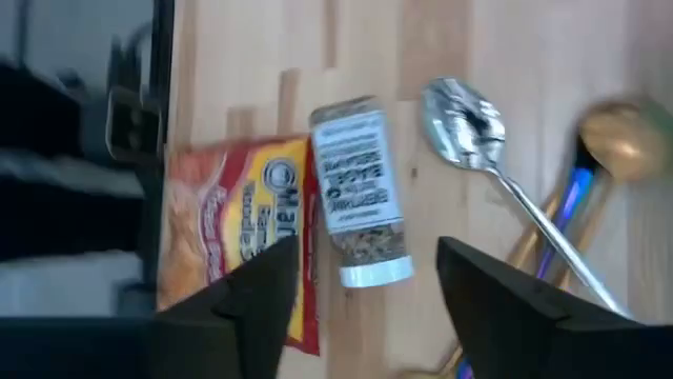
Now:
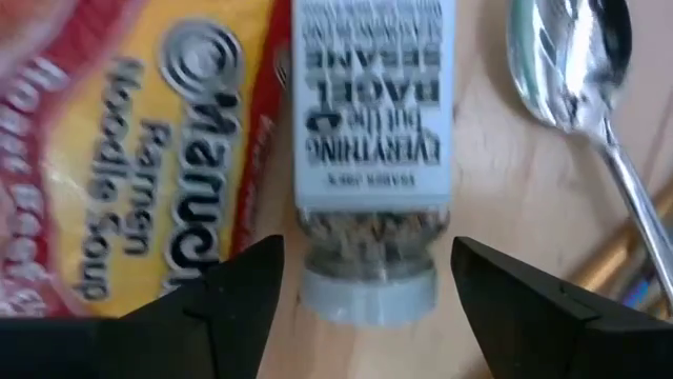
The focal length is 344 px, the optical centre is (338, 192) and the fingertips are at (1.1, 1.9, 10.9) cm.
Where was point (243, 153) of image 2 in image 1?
[303, 213]
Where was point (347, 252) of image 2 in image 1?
[356, 251]
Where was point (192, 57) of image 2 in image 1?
[275, 174]
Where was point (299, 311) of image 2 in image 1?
[349, 302]
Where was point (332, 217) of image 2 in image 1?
[347, 237]
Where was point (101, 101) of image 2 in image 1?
[241, 201]
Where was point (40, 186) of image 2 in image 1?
[220, 242]
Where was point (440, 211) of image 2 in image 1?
[393, 226]
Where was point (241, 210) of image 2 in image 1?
[306, 242]
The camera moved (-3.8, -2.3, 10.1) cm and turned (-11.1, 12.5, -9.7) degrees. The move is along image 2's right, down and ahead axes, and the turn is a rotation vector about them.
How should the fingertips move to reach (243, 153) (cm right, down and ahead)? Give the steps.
Same point in image 1: (303, 213)
Lens distortion: small, but the shift is too small to rely on once the turn is undone
Depth by eye ≈ 10.5 cm
Right of the camera = (x − centre x) × depth / focal length = (243 − 338) × 10.5 / 344 = -2.9 cm
Down from the camera = (y − centre y) × depth / focal length = (153 − 192) × 10.5 / 344 = -1.2 cm
From the fingertips = (right, down, depth) − fingertips = (-2.9, -1.2, 10.5) − (1.1, 1.9, 10.9) = (-4.0, -3.1, -0.4) cm
Between the fingers? no
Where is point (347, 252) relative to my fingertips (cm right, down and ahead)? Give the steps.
Same point in image 1: (356, 251)
Lens distortion: small
With the camera's turn undone = (356, 251) rotated by (11.1, -12.5, 9.7) degrees = (276, 180)
Shift in y = 180 − 252 = -72 px
Pixels from centre = 180 − 192 = -12 px
Depth = (focal length × move down − pixels from centre × move ahead) / shift = (344 × (-2.3) − (-12) × 10.1) / (-72) = (-791.2 − (-121.2)) / (-72) = -670 / (-72) = 9.3 cm
Right of the camera = (x − centre x) × depth / focal length = (347 − 338) × 9.3 / 344 = 0.2 cm
Down from the camera = (y − centre y) × depth / focal length = (252 − 192) × 9.3 / 344 = 1.6 cm
From the fingertips = (right, down, depth) − fingertips = (0.2, 1.6, 9.3) − (1.1, 1.9, 10.9) = (-0.9, -0.3, -1.6) cm
Between the fingers? yes
